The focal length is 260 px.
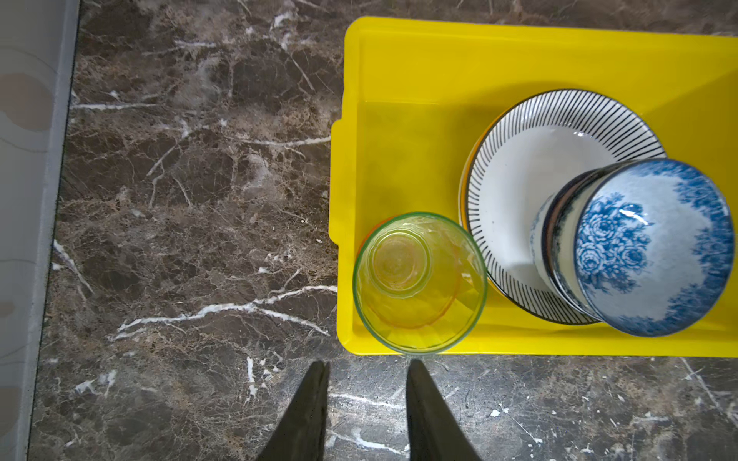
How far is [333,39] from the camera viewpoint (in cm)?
30.3

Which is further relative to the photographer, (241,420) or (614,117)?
(241,420)

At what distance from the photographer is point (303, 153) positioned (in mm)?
296

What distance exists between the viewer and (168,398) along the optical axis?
0.279 metres

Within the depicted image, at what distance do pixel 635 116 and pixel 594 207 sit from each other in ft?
0.329

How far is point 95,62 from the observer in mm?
293

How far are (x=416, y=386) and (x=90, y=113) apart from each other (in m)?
0.422

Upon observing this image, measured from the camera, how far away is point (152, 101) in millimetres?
293

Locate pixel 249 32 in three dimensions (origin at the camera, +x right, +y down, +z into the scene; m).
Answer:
(-0.135, -0.216, 0.300)

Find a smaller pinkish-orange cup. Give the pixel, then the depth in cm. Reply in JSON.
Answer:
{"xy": [399, 259], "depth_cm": 25.5}

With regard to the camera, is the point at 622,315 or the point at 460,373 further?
the point at 460,373

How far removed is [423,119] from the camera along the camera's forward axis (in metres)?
0.294

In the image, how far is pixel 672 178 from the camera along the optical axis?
18.6 cm

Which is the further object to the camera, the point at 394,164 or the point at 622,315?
the point at 394,164

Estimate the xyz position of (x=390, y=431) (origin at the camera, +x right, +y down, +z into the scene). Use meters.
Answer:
(0.027, 0.208, 0.286)

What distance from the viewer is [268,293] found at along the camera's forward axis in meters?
0.288

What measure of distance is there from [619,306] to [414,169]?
208 mm

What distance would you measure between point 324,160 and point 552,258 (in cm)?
23.5
